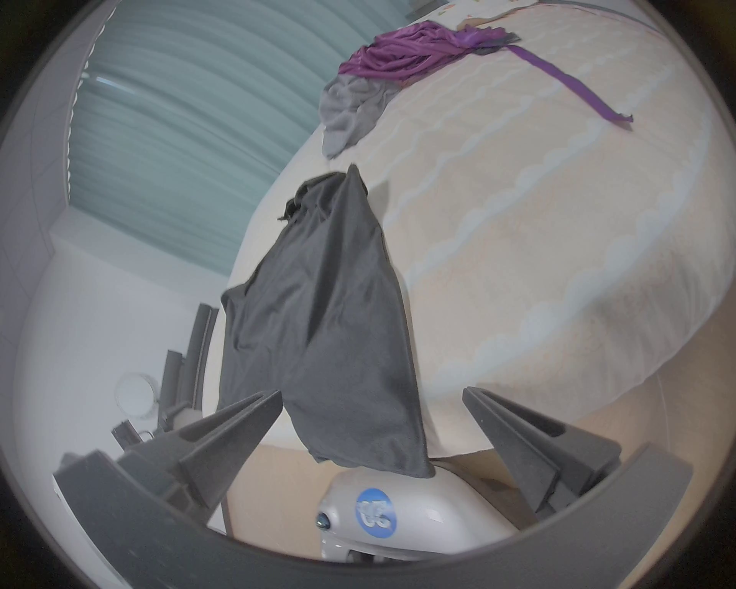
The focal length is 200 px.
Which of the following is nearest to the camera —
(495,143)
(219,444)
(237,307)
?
(219,444)

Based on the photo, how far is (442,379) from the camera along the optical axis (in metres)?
0.108

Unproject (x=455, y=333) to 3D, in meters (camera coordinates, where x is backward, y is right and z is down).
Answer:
(-0.111, 0.052, 0.023)

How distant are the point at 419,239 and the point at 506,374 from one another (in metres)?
0.112

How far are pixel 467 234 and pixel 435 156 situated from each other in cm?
10.7

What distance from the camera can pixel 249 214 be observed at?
170.8 cm

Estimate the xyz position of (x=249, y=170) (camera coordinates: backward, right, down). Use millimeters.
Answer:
(-1351, -991, -1049)

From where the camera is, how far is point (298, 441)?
0.638 ft

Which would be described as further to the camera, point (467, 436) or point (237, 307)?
point (237, 307)

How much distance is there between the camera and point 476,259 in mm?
114

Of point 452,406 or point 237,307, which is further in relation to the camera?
point 237,307

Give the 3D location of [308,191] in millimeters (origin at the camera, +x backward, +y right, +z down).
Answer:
(-297, -97, -169)

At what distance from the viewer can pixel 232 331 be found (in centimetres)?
43.8

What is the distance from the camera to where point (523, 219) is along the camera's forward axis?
9.7cm

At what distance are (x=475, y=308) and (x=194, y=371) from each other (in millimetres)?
2536

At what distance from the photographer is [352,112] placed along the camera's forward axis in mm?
292

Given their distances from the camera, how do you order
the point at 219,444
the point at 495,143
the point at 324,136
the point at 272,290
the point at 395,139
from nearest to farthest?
the point at 219,444 → the point at 495,143 → the point at 395,139 → the point at 272,290 → the point at 324,136

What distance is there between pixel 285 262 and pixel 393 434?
316mm

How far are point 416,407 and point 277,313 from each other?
9.68 inches

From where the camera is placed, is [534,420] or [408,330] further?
[408,330]

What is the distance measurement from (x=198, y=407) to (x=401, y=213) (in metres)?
2.513

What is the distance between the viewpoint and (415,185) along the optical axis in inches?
6.95

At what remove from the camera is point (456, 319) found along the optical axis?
0.370 ft
